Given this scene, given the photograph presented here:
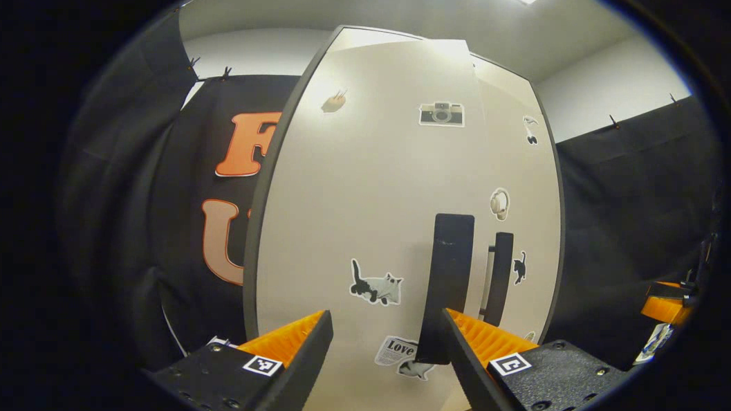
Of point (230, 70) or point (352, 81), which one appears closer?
point (352, 81)

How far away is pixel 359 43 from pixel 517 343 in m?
0.52

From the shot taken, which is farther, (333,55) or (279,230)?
(333,55)

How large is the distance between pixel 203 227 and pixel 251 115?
0.48 metres

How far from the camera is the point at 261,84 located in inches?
29.10

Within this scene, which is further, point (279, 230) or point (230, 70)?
point (230, 70)

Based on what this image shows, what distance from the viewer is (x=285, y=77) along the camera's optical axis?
0.76 meters

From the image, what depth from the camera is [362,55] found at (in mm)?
308

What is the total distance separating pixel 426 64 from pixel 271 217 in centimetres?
34.1

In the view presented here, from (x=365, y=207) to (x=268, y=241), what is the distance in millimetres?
125

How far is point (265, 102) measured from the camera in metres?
0.72

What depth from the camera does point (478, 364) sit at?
6.4 cm

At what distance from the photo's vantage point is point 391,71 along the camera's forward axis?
282 mm

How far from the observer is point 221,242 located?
0.60m

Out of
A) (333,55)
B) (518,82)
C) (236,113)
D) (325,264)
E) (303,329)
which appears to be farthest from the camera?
(236,113)

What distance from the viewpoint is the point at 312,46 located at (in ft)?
4.53

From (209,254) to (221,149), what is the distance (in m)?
0.41

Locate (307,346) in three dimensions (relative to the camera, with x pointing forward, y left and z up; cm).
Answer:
(9.3, 3.3, -8.5)

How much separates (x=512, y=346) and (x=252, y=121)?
912mm

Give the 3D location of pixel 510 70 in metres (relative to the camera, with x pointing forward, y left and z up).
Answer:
(0.387, -0.371, 0.416)

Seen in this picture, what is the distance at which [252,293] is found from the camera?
22.7cm

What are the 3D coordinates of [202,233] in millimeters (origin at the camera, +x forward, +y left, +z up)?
(589, 551, -103)

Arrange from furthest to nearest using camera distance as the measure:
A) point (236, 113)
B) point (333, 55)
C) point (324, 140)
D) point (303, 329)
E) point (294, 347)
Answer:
point (236, 113) > point (333, 55) > point (324, 140) > point (303, 329) > point (294, 347)
